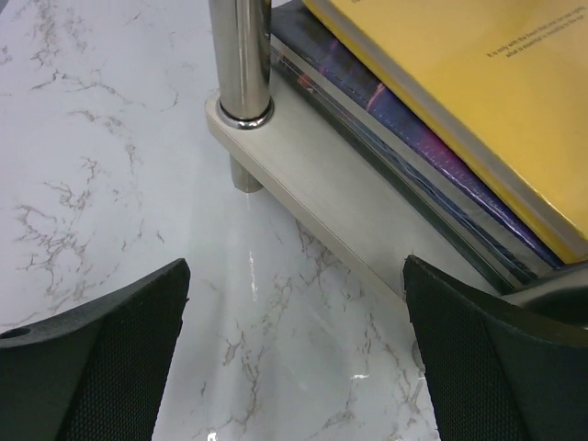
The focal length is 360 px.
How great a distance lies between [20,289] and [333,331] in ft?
0.589

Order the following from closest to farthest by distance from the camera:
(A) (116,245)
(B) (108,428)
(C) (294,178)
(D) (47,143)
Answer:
(B) (108,428) → (C) (294,178) → (A) (116,245) → (D) (47,143)

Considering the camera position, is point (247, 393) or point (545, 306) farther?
point (247, 393)

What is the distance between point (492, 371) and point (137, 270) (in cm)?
19.3

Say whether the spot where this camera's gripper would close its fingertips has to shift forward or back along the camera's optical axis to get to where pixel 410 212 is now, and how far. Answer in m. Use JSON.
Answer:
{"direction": "forward", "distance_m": 0.023}

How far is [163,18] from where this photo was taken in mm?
320

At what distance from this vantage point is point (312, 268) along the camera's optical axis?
22.4cm

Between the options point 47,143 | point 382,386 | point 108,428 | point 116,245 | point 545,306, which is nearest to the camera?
point 108,428

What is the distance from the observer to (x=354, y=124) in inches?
6.52

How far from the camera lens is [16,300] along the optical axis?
0.653 ft

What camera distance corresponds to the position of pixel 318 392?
0.191 metres

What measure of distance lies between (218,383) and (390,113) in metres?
0.158

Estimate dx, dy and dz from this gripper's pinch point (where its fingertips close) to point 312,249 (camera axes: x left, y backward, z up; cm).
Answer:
(-1.0, -8.1, 0.1)

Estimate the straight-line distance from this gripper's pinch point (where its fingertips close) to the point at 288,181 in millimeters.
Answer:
46

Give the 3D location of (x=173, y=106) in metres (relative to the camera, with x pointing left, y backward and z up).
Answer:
(0.097, -0.274, 0.088)

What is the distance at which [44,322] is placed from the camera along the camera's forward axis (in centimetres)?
8.6

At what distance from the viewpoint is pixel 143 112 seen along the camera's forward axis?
0.881 feet

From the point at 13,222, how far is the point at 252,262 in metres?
0.150

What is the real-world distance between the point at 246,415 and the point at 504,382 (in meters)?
0.144

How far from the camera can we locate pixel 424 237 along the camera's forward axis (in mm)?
167

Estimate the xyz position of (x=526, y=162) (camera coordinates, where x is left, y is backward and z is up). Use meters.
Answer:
(-0.080, -0.125, 0.021)

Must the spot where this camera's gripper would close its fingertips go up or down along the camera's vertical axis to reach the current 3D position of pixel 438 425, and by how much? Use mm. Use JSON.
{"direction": "down", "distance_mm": 48}

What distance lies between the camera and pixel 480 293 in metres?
0.102

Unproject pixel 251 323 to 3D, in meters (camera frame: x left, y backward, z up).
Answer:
(0.027, -0.205, -0.058)

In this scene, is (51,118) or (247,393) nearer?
(247,393)

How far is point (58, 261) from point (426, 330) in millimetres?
207
